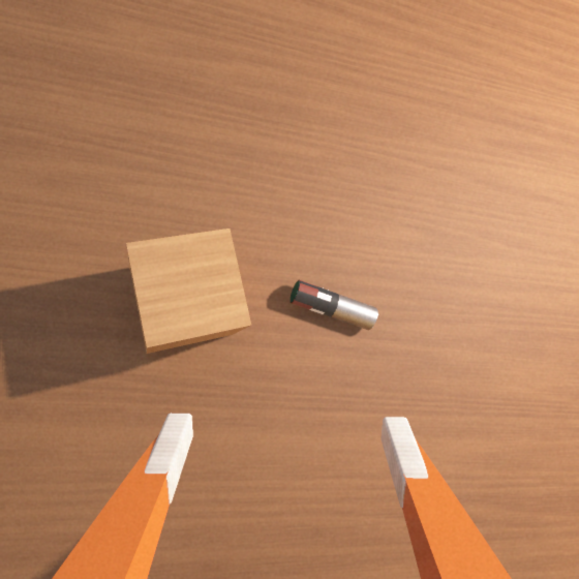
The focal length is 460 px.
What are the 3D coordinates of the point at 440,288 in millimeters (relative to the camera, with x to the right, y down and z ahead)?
(98, 0, 297)

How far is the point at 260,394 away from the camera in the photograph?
0.250 meters

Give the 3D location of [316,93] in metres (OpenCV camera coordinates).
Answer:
(0.018, -0.127, 0.296)

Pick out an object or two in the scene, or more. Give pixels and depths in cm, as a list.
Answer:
- block [187,288]: 20.2 cm
- battery [333,305]: 25.7 cm

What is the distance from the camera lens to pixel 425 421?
276 mm

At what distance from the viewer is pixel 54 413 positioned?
0.219 meters

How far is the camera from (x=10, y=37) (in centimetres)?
24.6

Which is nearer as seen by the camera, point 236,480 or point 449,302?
point 236,480

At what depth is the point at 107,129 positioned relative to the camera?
252mm

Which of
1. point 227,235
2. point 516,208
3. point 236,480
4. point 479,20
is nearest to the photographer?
point 227,235

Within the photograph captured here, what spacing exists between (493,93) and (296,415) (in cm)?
27.7

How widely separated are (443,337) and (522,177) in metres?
0.142

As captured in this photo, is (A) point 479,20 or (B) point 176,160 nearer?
(B) point 176,160

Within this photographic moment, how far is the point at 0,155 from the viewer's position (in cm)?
23.3

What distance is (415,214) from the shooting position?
301mm

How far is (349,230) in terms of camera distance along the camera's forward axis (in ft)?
0.935

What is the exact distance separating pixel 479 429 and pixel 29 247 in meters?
0.277
